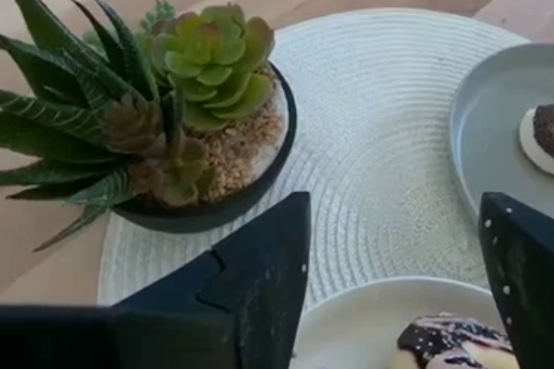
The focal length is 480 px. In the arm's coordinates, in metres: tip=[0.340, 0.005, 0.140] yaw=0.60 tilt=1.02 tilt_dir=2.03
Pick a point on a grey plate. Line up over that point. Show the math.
Grey plate: pixel (498, 113)
Going straight down, the gripper lands at: (294, 352)
Offset right in the image ≈ 0.130 m
Offset up in the image ≈ 0.156 m
Image right, in the arm's axes = (cos(yaw), sin(yaw)) = (cos(0.60), sin(0.60)) = (0.825, 0.565)
Image up, in the arm's axes = (-sin(yaw), cos(yaw)) = (-0.565, 0.825)
Move = offset right × image right + offset up × image up = 0.130 × (0.825, 0.565) + 0.156 × (-0.565, 0.825) = (0.019, 0.202) m
Target = tip + move = (0.340, 0.005) + (0.019, 0.202) = (0.359, 0.207) m
Distance to move = √(0.019² + 0.202²) = 0.203 m
Lined up to begin with (within 0.02 m)? 0.203 ≥ 0.02, so no
